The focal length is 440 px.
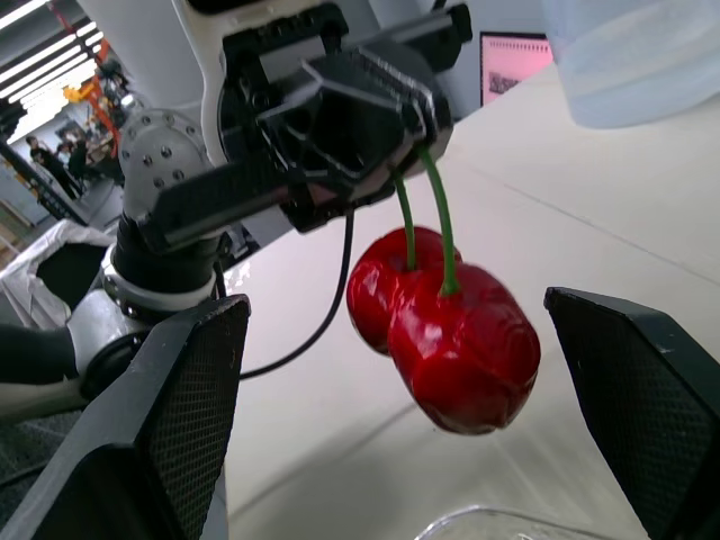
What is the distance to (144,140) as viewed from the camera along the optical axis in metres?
0.214

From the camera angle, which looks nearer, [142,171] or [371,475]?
[142,171]

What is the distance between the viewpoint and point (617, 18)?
1.413 feet

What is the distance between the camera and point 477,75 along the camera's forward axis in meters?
1.062

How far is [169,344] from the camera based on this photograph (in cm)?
7.0

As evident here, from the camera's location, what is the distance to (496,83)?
100.1 centimetres

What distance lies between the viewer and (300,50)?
13.9cm

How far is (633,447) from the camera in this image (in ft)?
0.234

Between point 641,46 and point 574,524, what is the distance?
1.465 ft

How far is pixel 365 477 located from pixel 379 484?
0.046 feet

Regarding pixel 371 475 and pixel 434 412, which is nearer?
pixel 434 412

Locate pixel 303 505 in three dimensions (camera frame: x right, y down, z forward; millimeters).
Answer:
(-43, 169, 317)

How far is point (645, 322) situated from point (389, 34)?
0.095m

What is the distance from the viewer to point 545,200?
45.2 centimetres

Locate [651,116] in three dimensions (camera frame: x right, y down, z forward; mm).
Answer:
(308, -166, 465)

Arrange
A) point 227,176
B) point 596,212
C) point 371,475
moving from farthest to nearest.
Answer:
point 596,212 → point 371,475 → point 227,176

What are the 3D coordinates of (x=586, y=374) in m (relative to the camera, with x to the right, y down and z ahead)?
(0.043, 0.020, 0.085)

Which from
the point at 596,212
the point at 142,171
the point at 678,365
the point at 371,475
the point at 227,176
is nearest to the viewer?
the point at 678,365

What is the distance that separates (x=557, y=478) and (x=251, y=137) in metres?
0.243

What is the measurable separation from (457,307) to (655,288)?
0.303 metres

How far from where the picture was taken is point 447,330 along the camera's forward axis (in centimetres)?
7.5

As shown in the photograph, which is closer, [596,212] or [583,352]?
[583,352]

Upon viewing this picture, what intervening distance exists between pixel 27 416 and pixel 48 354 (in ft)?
0.125
